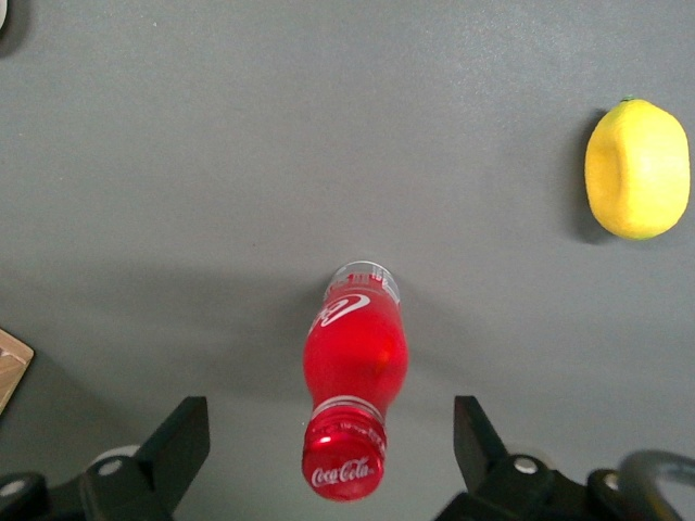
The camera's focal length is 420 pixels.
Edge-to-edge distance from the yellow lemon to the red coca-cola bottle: 13.6 cm
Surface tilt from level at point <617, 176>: 75°
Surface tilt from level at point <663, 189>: 9°
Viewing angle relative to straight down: 12°
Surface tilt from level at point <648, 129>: 29°
